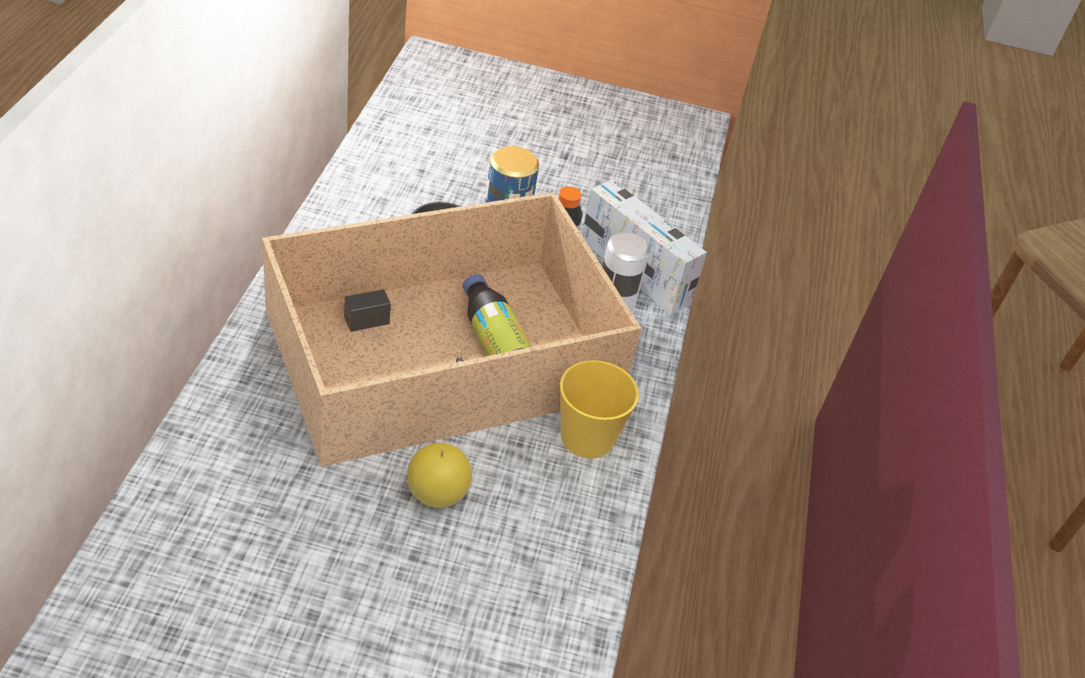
Query: I'm checking: the box at (664, 241) further than 2 m from the camera? Write 1 for yes and 0 for no.
Result: 0
Query: Determine the distance from the spot at (486, 509) to the cup at (597, 399). (Unit: m) Digits only.
Result: 0.20
Query: Are the camera and the bottle at (492, 318) separated by more than 3.3 m? Write 1 for yes and 0 for no.
Result: 0
